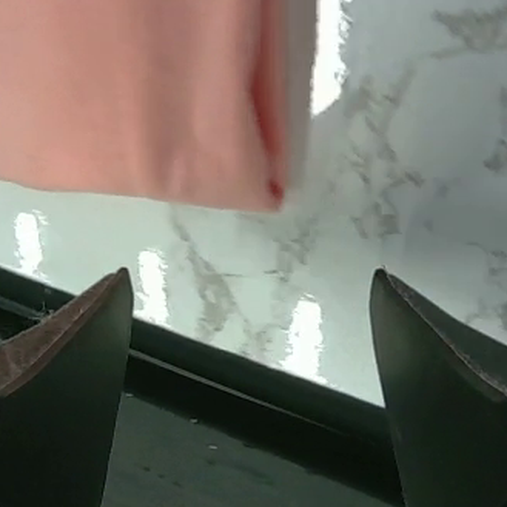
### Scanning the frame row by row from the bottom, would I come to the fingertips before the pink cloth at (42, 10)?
Yes.

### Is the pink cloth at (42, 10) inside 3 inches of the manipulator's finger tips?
No.

